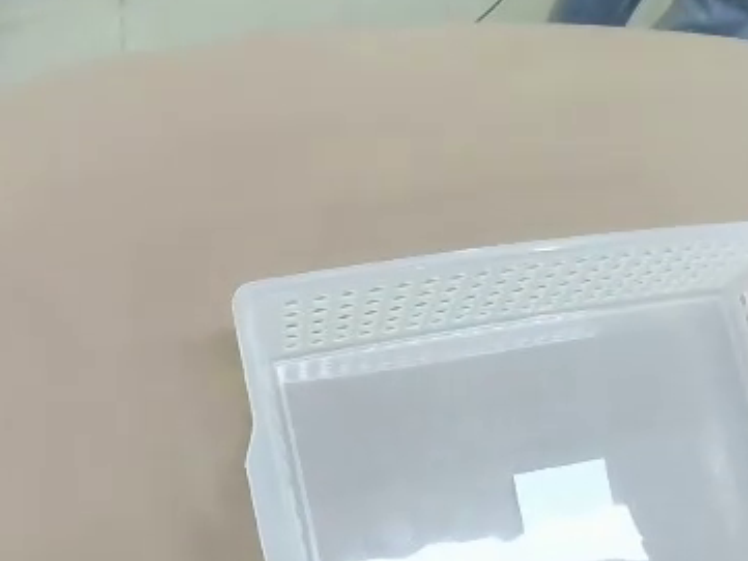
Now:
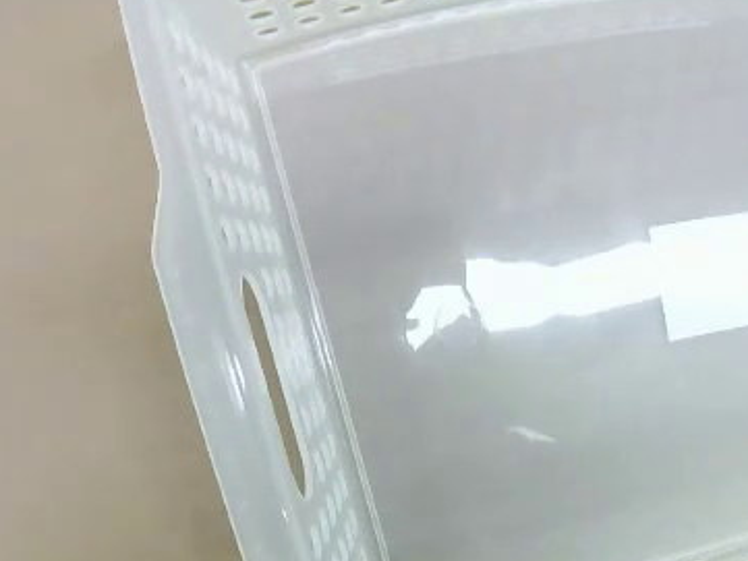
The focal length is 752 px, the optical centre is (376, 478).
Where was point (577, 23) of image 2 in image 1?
[476, 346]
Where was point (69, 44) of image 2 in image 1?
[162, 330]
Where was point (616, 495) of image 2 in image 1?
out of view
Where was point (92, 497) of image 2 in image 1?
out of view
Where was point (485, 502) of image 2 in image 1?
out of view
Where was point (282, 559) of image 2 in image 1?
out of view
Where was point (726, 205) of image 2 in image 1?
[567, 458]
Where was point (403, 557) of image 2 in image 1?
out of view
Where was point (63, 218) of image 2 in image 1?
[149, 444]
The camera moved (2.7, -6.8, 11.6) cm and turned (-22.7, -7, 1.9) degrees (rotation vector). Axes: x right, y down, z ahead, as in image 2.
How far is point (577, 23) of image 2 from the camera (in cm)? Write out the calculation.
Same point in image 1: (476, 346)
Lens distortion: too large to triangulate
Depth ≈ 19.0 cm
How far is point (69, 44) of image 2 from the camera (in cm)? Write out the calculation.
Same point in image 1: (162, 330)
Lens distortion: too large to triangulate
Depth ≈ 19.4 cm
